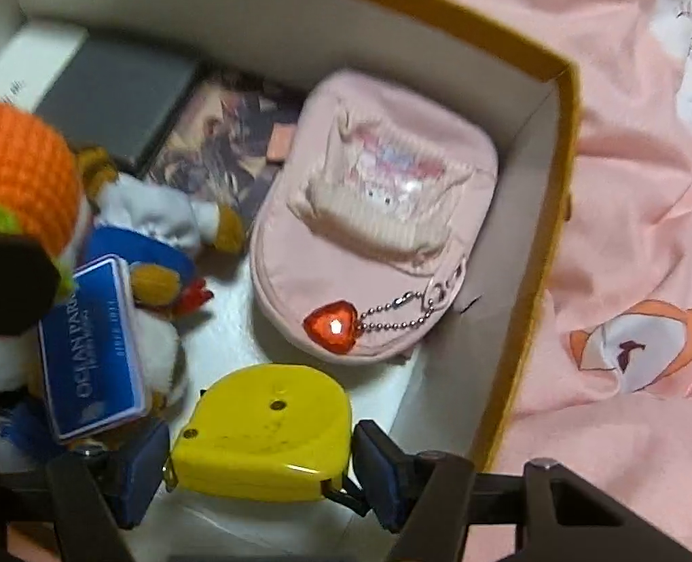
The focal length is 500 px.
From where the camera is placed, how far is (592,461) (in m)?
0.15

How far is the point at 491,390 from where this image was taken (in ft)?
0.47

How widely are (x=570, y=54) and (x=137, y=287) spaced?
0.27 m

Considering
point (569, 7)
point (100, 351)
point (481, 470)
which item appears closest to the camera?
point (481, 470)

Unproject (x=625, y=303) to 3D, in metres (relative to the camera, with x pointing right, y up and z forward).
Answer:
(0.133, -0.008, 0.214)

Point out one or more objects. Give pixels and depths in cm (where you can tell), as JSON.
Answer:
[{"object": "blue tag", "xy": [98, 349], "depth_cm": 15.2}, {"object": "yellow tape measure", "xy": [265, 444]}, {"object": "box", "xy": [560, 138], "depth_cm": 16.5}, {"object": "pink bedspread", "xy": [679, 193], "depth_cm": 25.9}, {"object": "pink pouch", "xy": [373, 206], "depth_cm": 19.7}]

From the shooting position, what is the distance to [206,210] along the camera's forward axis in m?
0.20

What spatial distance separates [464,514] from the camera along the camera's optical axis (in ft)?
0.24

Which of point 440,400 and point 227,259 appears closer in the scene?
point 440,400

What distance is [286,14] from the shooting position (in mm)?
200

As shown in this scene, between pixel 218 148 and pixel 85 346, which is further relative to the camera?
pixel 218 148

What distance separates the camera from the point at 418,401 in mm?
205

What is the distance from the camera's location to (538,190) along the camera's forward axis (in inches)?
6.70

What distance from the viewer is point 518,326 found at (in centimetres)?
14.4

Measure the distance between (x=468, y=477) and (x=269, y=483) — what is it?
0.06m

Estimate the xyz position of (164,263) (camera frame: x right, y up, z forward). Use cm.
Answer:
(-6.7, 0.7, 18.1)

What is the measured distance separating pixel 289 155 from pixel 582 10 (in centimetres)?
23.1

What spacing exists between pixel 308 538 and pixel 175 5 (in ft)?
0.83
